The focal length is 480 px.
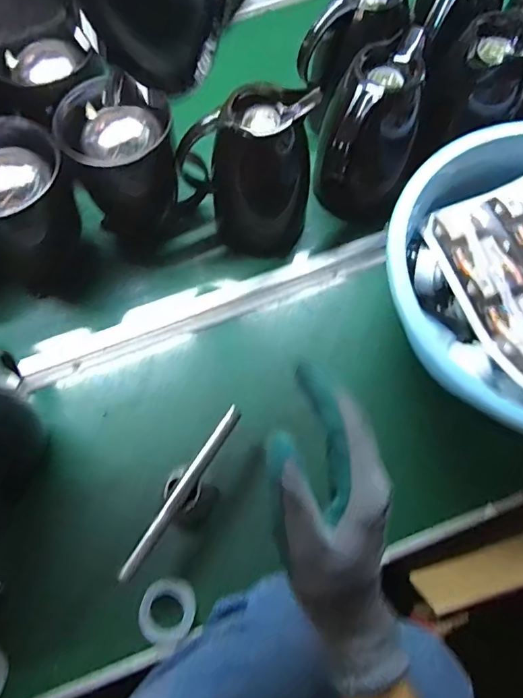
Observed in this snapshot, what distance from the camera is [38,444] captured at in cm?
55.9

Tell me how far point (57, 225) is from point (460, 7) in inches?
23.08

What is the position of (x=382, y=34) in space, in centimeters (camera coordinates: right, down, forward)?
(15.1, -39.6, 59.3)

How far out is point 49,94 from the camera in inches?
22.31

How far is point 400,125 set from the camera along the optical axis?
0.570m

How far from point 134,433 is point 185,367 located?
0.103 m

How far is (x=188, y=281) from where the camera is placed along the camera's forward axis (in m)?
0.683

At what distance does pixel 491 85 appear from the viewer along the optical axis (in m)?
0.580

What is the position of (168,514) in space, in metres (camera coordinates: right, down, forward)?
(-0.097, 0.170, 0.492)

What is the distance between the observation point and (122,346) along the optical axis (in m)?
0.615

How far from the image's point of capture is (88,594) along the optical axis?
1.728 ft

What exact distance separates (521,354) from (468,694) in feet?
1.053

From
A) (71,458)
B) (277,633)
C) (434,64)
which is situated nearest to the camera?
(277,633)

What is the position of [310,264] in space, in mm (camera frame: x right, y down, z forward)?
(66, -117, 658)

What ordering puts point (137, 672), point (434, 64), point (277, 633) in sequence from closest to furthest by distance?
point (277, 633) → point (137, 672) → point (434, 64)

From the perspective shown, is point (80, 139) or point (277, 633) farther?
point (80, 139)

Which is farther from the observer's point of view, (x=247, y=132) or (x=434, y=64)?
(x=434, y=64)

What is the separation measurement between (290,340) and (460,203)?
0.885ft

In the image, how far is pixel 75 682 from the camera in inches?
19.58

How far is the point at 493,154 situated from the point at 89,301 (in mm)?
553

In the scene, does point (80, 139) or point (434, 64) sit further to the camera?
point (434, 64)

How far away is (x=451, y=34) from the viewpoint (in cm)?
61.9

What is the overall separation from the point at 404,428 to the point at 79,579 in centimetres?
42.6
